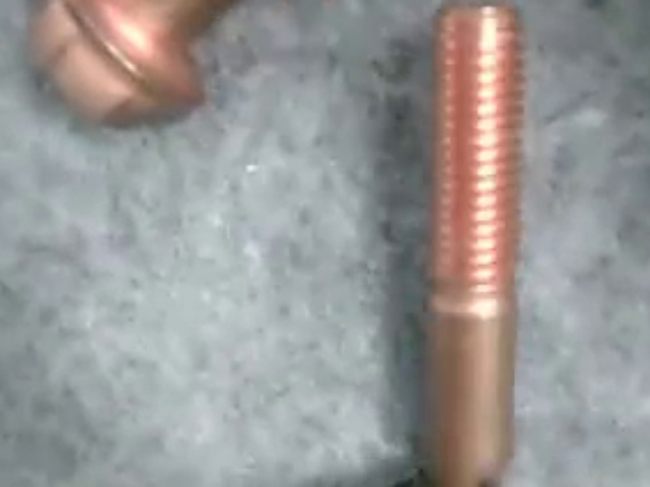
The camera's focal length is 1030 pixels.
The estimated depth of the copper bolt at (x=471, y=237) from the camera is 0.106 m.
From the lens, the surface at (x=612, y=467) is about 0.117 m away.
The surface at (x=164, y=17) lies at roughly 0.115 m from the camera.
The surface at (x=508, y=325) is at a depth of 0.110 m.
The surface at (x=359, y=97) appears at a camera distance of 0.117 m.
